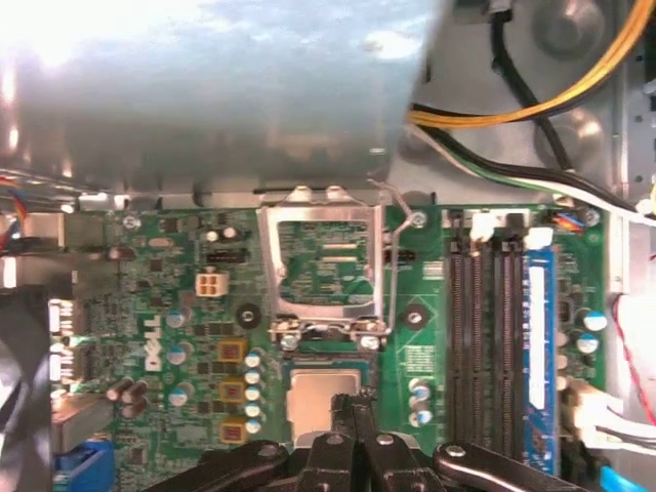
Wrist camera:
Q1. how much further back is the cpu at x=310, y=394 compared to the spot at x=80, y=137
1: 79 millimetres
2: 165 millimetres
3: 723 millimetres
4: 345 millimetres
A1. 1

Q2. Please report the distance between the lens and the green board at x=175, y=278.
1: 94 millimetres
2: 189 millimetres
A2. 2

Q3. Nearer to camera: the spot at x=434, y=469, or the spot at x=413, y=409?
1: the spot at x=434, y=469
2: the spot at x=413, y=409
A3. 1

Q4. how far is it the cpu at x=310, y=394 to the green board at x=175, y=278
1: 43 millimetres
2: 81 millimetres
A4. 2

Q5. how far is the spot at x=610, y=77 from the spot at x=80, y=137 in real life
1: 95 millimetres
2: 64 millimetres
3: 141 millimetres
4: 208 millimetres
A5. 4

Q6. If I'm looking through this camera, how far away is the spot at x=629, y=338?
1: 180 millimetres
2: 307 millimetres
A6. 1

